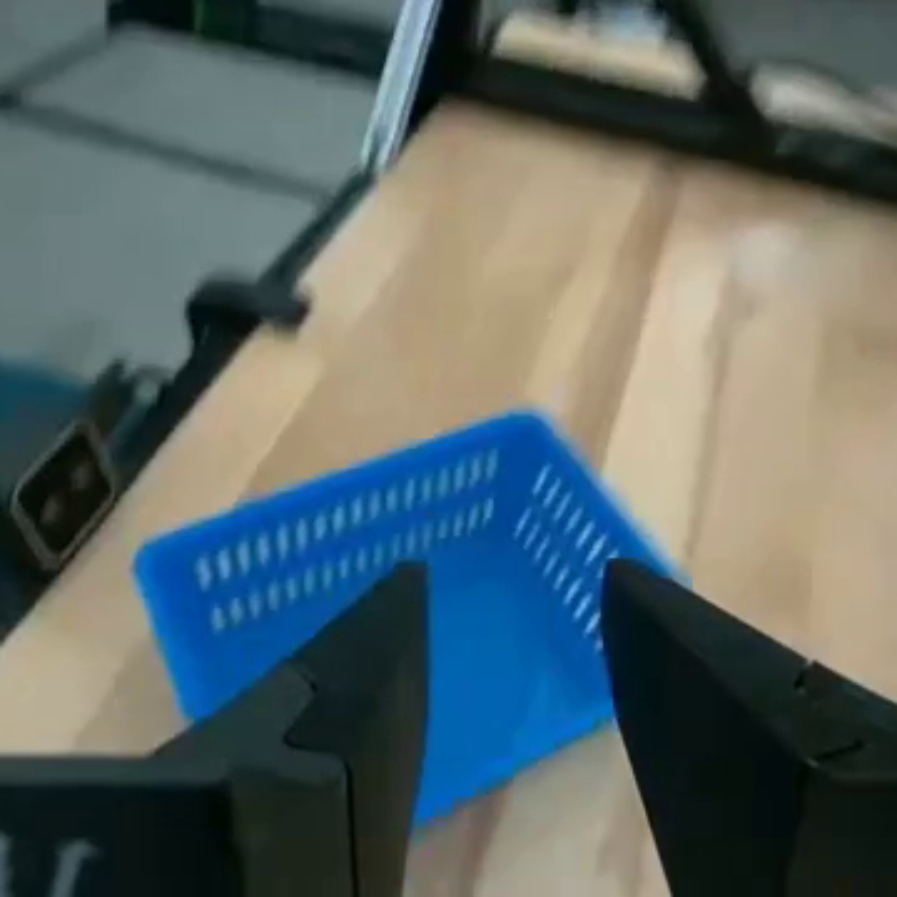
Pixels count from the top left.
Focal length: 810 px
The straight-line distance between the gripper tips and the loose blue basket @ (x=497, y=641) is 0.197 metres.
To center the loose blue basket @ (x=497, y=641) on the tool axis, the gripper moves 0.010 metres to the right and 0.115 metres down.
